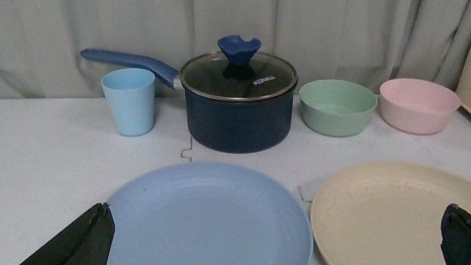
How far away along the pointing direction is the blue plate seen at 202,249 from the gripper fingertips? Answer in cm. Answer: 22.0 cm
I'm aiming for the blue plate seen at 202,249: left or right from here? Answer: left
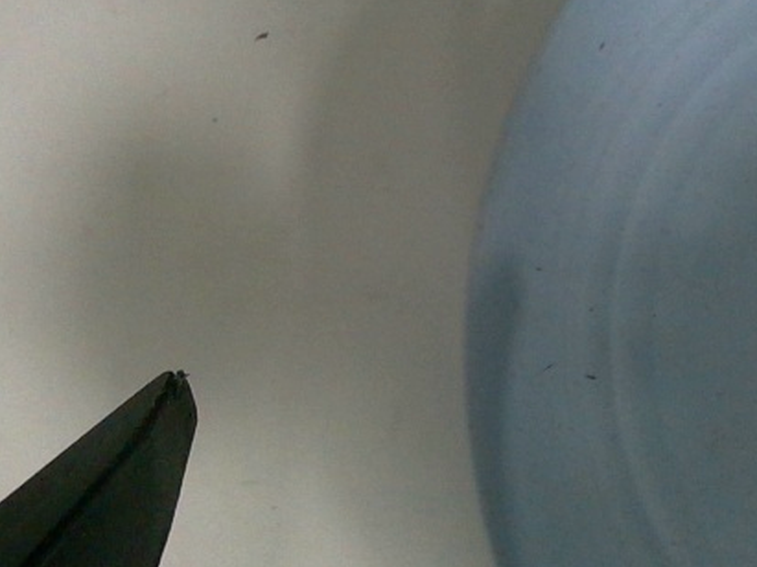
How far away along the pointing direction is the round matte light blue plate seen at 745,232 from the gripper fingertips? Answer in cm. Answer: 4.5 cm
I'm aiming for the round matte light blue plate seen at 745,232: left or right from here? Answer: right
